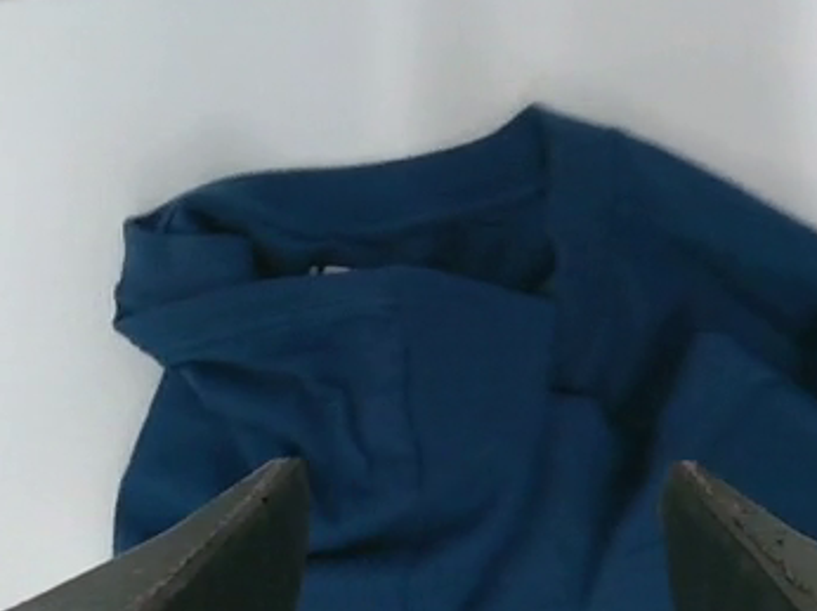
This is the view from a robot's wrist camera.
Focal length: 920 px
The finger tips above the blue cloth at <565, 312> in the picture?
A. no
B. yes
A
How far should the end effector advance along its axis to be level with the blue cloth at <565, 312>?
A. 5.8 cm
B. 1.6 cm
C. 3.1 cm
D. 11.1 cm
D
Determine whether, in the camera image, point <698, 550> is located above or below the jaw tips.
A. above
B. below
B
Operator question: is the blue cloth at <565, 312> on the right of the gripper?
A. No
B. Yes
B
